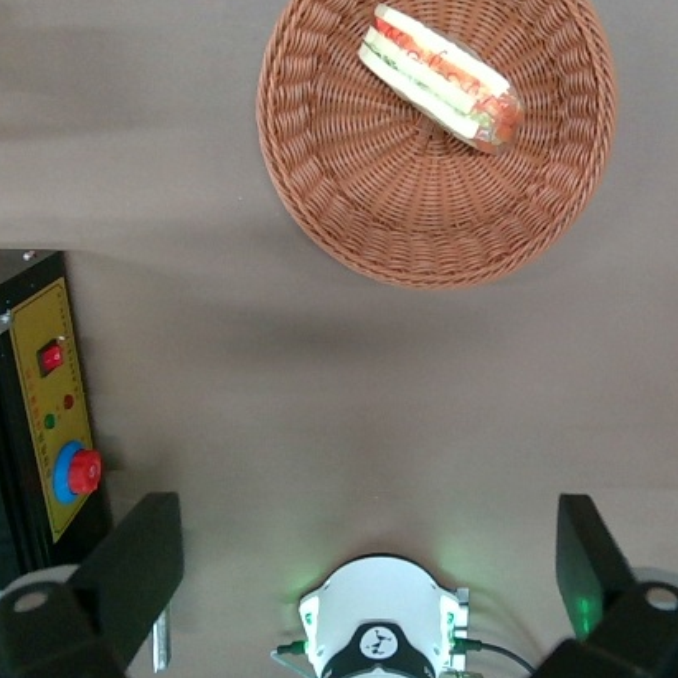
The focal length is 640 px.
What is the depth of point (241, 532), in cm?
72.4
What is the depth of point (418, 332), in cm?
64.9
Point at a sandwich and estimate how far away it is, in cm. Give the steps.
Pixel: (439, 76)
Edges: (419, 108), (459, 48)
Apparent size = √((459 - 419)² + (108 - 48)²) = 72 px
Physical size ≈ 5.1 cm
Distance = focal length · physical size / apparent size = 640 · 5.1 / 72 = 45.3 cm
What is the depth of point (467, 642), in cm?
76.1
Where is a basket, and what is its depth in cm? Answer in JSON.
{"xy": [385, 225], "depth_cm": 59.4}
